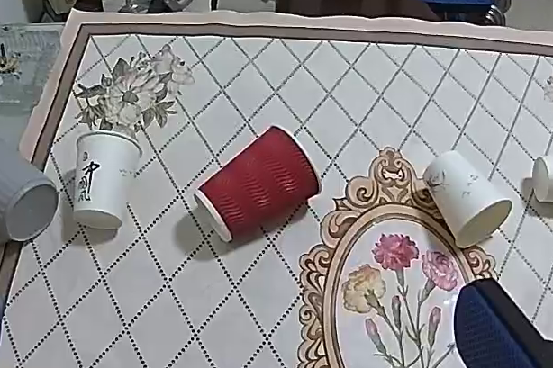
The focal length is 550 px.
Scanning the image from right to left, is the white cup seen at (472, 206) passed before the red cup seen at (267, 182)?
yes
To crop this photo so the red cup seen at (267, 182) stays in but the white cup seen at (472, 206) is cut off, which side should I trim from, left or right?
right
